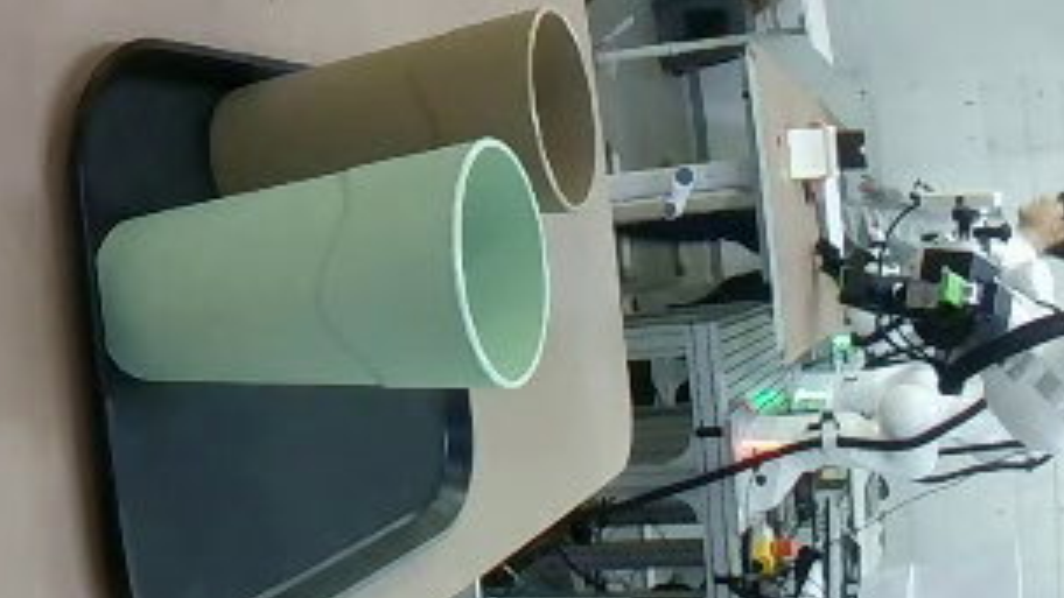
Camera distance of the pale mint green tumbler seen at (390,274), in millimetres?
409 mm

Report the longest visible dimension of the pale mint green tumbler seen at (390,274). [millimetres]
170 mm

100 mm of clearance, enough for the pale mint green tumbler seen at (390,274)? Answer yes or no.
yes

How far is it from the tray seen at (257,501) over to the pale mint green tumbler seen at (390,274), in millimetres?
203 mm

